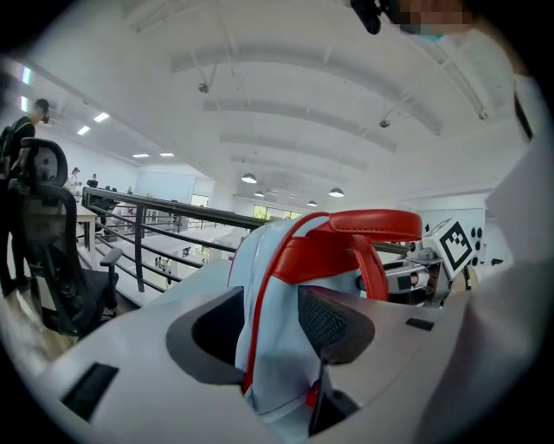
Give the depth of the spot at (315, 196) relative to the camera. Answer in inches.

It's about 297.2 in away.

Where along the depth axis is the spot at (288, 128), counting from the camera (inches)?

Close to 137.1 in.

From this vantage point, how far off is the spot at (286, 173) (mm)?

That's 6288 mm.

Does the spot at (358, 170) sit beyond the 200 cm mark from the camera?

Yes

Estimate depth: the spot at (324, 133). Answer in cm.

Maybe 330.9 cm.

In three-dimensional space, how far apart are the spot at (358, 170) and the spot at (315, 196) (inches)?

~122.2 in

